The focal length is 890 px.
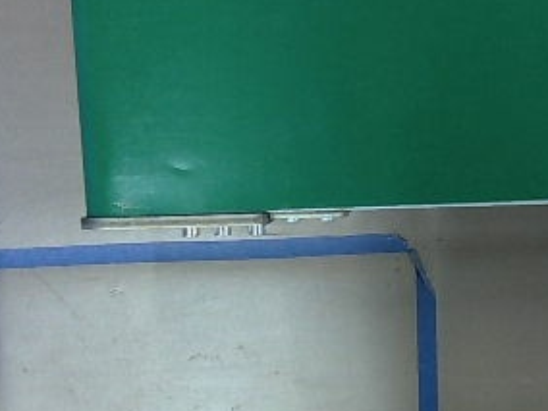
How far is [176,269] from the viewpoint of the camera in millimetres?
463

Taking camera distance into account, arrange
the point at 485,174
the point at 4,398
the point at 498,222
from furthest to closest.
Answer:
1. the point at 4,398
2. the point at 498,222
3. the point at 485,174

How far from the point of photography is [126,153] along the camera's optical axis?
0.391 m

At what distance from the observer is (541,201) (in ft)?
1.226

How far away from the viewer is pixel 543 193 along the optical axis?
0.373 meters

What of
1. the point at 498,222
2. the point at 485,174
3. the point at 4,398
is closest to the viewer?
the point at 485,174

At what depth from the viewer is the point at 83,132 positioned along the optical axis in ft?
1.291

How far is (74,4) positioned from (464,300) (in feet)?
0.751

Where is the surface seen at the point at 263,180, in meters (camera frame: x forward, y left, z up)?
(0.385, 0.004, 0.010)

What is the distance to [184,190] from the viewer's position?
0.389 m

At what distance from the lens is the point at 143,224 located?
390 mm

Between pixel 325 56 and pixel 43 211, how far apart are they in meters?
0.175

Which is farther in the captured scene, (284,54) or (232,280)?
(232,280)

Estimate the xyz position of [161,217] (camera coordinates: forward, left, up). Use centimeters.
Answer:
(38.9, 4.8, -0.5)

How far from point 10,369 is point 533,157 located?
28.5cm

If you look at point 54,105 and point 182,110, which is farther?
point 54,105

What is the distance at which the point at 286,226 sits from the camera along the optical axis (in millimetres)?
456

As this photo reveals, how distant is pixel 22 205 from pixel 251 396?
15.1cm

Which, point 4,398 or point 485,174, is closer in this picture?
point 485,174

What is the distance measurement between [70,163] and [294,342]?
0.144 m

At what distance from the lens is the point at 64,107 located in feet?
1.523

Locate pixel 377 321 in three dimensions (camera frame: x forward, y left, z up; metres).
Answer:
(0.454, -0.053, -0.059)

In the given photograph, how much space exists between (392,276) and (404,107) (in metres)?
0.106
